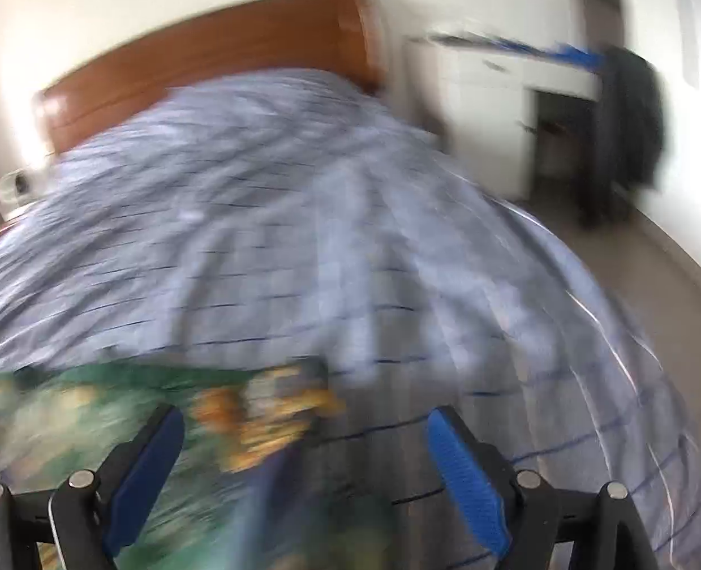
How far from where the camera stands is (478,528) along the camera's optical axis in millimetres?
65

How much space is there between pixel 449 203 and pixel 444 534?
14.54 inches

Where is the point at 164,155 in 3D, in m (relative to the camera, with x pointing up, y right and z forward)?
(0.444, -0.600, 0.978)

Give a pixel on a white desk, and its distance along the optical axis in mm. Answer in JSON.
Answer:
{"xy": [497, 82], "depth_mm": 1192}

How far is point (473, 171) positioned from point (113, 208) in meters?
1.391

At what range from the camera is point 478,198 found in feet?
1.428

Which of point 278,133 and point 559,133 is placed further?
point 559,133

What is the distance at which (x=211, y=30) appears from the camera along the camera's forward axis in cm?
117.8

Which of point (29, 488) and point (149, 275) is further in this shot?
point (149, 275)

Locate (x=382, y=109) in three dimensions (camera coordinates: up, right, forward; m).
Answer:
(0.599, 0.126, 1.080)

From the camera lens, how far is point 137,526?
5.6 centimetres

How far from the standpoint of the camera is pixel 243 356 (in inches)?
10.07

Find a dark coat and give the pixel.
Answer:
[633,127]

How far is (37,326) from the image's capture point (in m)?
0.325

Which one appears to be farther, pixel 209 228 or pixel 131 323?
pixel 209 228

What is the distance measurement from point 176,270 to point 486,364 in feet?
1.129

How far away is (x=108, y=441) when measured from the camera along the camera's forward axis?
0.161 meters

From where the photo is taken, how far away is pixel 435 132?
1.476 metres

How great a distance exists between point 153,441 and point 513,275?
0.976 feet
